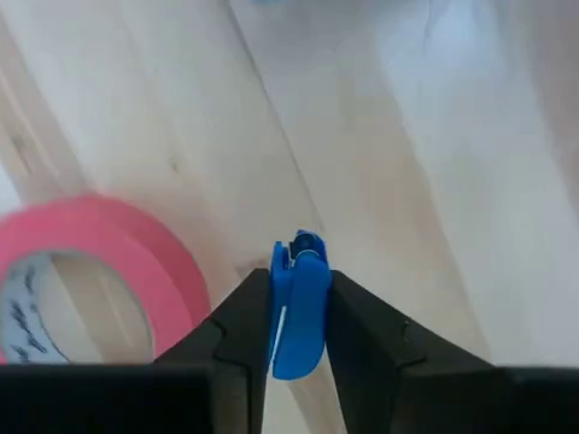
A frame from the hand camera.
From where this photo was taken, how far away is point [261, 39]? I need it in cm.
About 15.0 cm.
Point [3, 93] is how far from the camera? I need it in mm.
About 170 mm.
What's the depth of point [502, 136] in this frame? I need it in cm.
About 14.5 cm.
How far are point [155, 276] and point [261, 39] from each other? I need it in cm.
About 10.1 cm.
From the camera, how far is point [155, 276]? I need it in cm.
About 15.0 cm.
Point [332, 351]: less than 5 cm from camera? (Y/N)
N.
